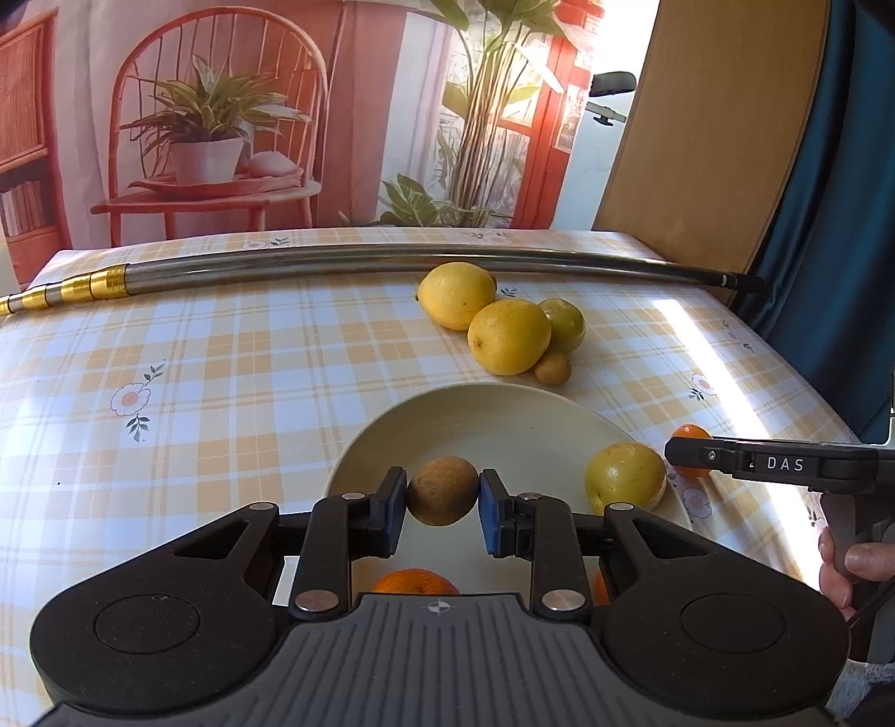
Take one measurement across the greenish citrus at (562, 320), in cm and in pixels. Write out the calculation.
Physical span ≈ 4.4 cm
Endpoints: (557, 298), (571, 352)
Apparent span = √((571 − 557)² + (352 − 298)²) = 56 px
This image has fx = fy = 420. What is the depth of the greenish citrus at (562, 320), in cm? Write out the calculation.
Distance = focal length × physical span ÷ apparent span = 420 × 4.4 ÷ 56 = 33.0 cm
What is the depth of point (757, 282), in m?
0.575
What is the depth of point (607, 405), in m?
0.291
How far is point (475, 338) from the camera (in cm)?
28.7
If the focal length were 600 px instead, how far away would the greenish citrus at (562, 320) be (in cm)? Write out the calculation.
Distance = focal length × physical span ÷ apparent span = 600 × 4.4 ÷ 56 = 47.1 cm
